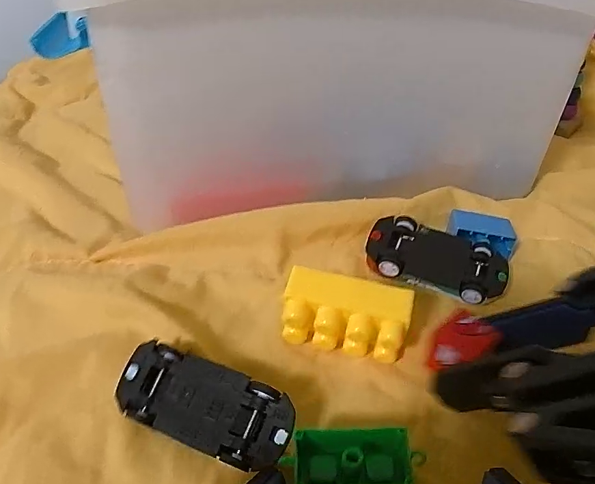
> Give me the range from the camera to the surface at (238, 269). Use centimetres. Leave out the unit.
22.1
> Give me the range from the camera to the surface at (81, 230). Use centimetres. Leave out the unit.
25.2
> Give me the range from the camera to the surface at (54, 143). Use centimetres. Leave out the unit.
32.9
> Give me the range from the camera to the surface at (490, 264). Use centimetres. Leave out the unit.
21.2
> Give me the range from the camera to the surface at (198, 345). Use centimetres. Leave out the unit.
18.2
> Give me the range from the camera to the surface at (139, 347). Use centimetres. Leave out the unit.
17.2
